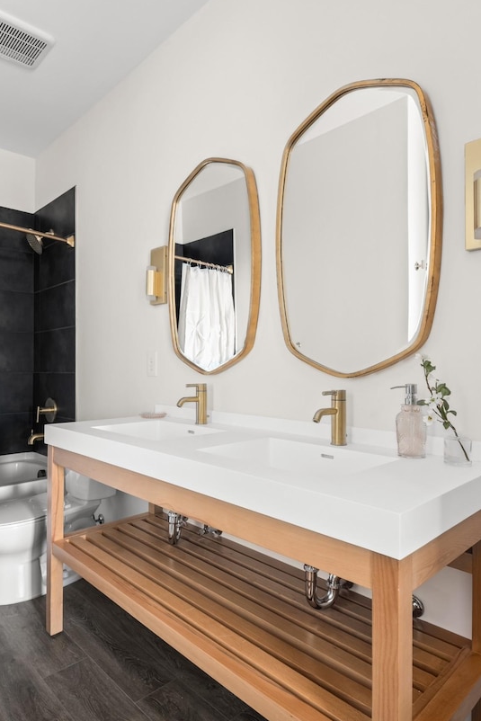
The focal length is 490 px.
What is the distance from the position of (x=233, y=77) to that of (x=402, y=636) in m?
1.82

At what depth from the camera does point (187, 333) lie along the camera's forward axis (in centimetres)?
202

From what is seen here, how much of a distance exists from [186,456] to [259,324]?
0.66m

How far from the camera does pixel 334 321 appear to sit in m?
1.48

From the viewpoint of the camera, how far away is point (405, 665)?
82 cm

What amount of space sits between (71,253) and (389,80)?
2.11 metres

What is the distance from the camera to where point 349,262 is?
4.73 feet

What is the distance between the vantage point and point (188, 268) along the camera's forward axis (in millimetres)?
2025

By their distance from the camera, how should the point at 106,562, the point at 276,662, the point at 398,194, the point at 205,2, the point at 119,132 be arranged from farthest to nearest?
1. the point at 119,132
2. the point at 205,2
3. the point at 106,562
4. the point at 398,194
5. the point at 276,662

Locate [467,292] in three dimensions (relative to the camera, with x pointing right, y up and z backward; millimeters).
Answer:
(542, 163, -1194)

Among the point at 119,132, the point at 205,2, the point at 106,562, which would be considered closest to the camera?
the point at 106,562

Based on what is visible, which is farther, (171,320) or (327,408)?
(171,320)

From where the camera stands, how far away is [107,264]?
2.55m

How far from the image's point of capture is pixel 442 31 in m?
1.23

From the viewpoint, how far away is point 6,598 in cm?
213

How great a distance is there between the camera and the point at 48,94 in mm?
2546

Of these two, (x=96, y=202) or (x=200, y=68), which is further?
(x=96, y=202)

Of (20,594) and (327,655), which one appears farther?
(20,594)

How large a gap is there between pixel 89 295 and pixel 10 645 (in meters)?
1.66

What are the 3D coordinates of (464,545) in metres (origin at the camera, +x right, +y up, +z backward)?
(0.44, -0.36, -1.00)

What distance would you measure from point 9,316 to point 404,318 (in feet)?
9.04

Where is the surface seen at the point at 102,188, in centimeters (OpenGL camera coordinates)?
(-73, 92, -259)

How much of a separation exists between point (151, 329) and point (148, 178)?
2.29 ft
